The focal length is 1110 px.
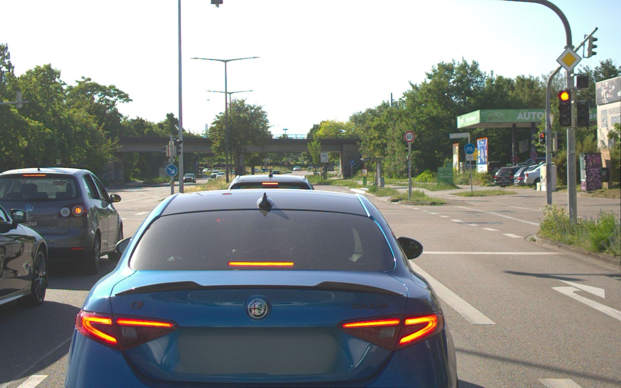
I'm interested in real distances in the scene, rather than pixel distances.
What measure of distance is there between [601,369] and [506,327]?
2.28 metres

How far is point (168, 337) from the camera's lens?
15.1 ft

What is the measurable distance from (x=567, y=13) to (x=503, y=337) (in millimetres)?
15662

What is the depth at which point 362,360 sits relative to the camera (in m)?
4.64

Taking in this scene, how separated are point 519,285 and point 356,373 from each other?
11082 mm

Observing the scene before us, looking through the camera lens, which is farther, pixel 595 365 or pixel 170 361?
pixel 595 365

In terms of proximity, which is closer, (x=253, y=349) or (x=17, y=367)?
(x=253, y=349)

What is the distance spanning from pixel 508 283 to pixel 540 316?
379cm

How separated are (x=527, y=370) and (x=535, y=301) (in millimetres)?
5001

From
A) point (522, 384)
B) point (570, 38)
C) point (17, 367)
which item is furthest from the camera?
point (570, 38)

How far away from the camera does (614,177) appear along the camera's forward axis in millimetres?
55228

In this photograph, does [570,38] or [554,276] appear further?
[570,38]

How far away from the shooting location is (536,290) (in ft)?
48.3

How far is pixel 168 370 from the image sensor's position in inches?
182

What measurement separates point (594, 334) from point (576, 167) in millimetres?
53159

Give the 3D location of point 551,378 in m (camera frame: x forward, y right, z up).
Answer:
(8.29, 1.82, -1.40)

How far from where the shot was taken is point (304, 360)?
459cm

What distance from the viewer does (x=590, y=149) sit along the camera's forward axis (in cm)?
6474

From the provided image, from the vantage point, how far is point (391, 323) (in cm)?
463

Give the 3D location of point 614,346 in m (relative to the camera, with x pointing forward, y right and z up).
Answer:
(9.88, 2.72, -1.38)

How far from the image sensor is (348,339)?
4.61 m

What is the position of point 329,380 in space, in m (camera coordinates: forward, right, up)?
(4.63, 0.09, -0.79)

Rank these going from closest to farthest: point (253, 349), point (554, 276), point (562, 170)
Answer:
point (253, 349)
point (554, 276)
point (562, 170)
